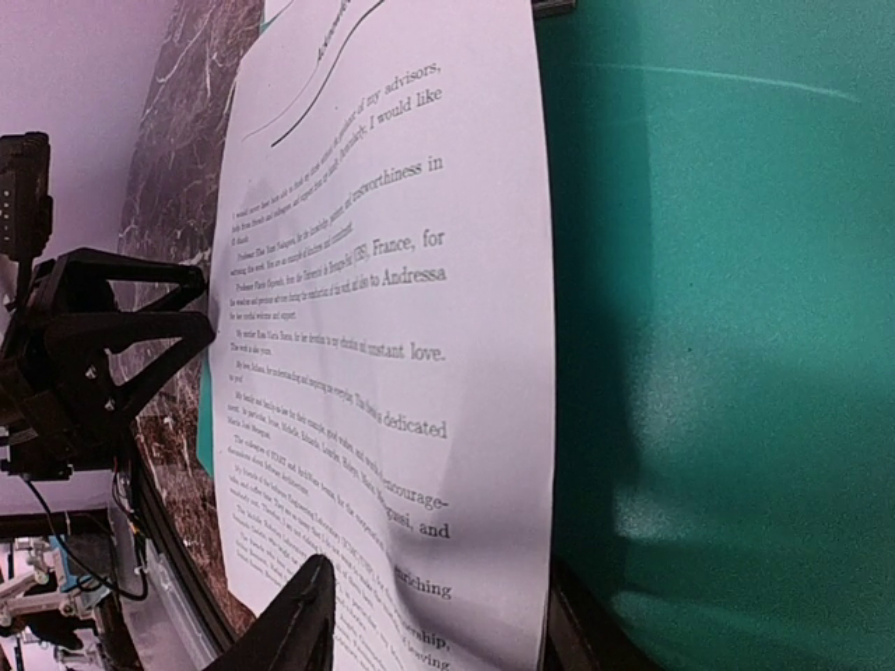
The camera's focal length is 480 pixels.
Q: Which direction, right or left, in the camera's frame, would you tell someone to slide the folder @ [726, 351] so it sits level with the gripper side to side?
1. left 2. right
A: 1.
Q: Would packing the folder @ [726, 351] away shrink the tally of items left of the gripper in the camera's view?
1. no 2. yes
A: 1.
